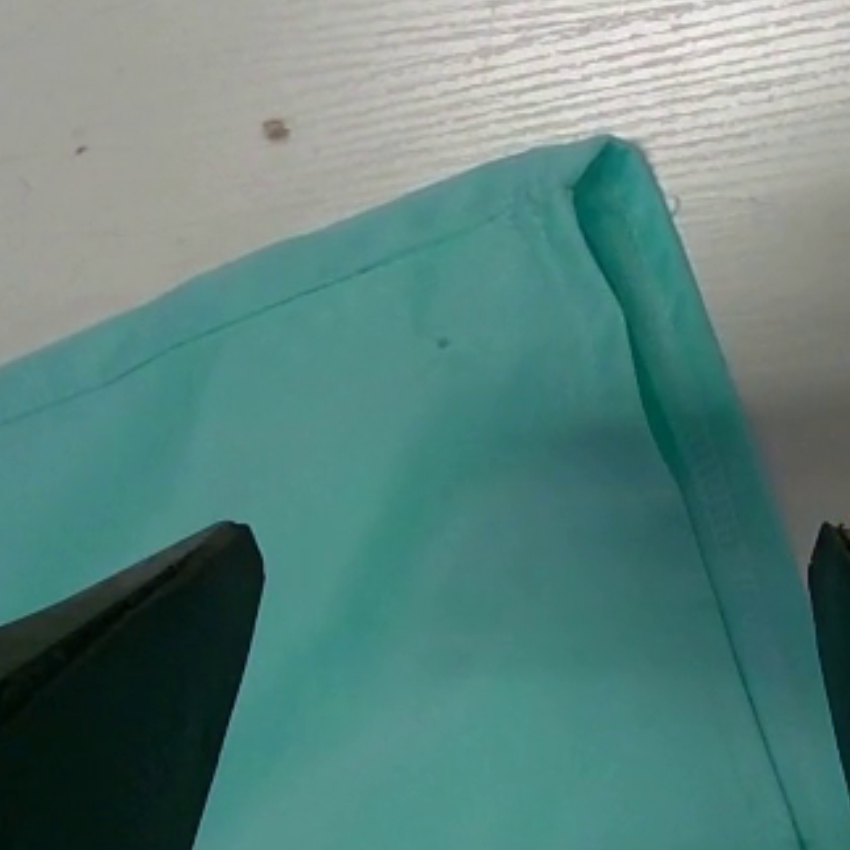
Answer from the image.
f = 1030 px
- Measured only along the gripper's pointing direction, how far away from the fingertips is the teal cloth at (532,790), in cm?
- 2.2 centimeters in the pointing direction.
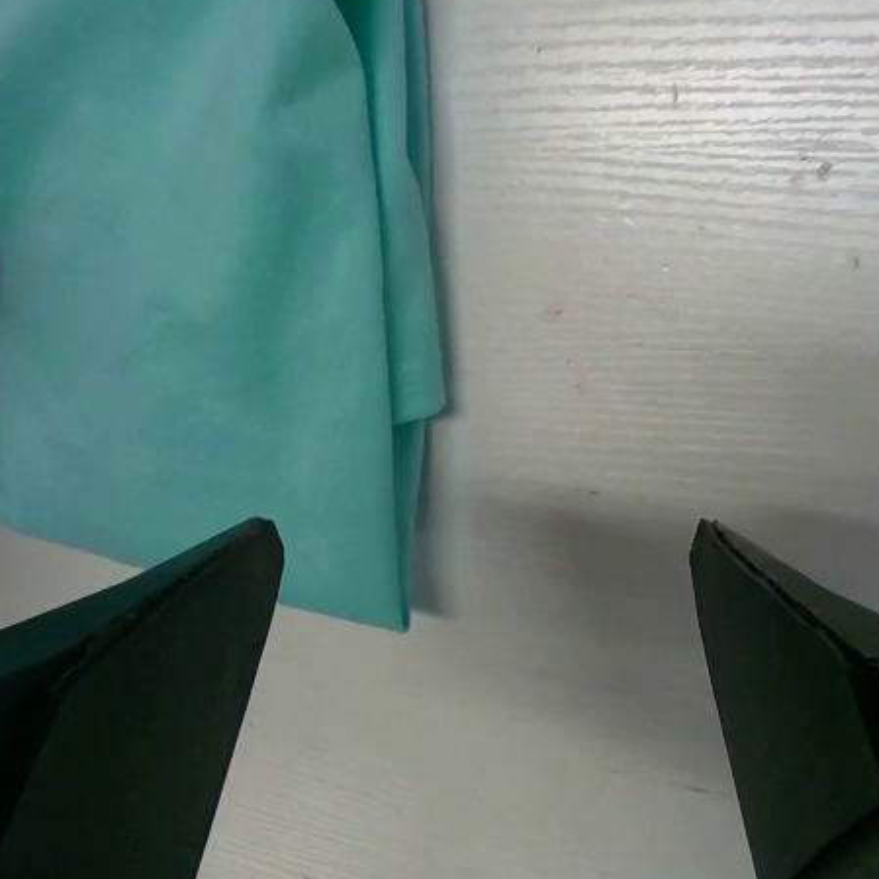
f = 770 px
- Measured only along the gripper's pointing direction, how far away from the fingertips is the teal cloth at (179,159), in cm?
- 13.0 centimeters in the pointing direction.
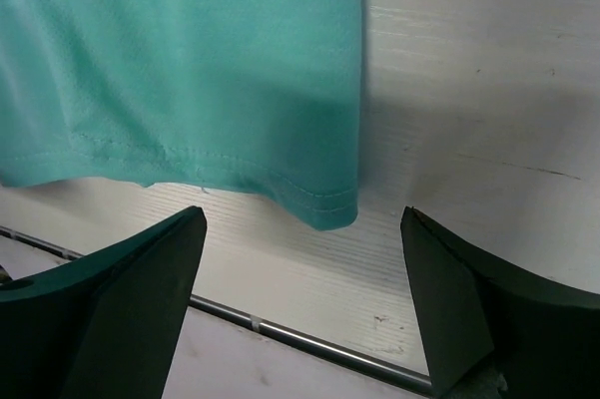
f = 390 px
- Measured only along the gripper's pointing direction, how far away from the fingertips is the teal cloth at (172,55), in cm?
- 4.1 centimeters in the pointing direction.
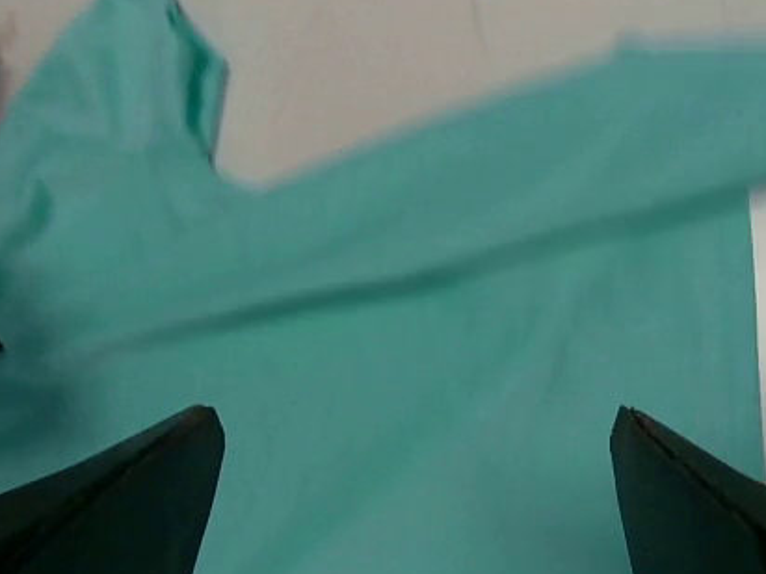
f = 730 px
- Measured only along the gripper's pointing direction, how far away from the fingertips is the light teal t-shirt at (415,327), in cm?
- 16.1 centimeters in the pointing direction.
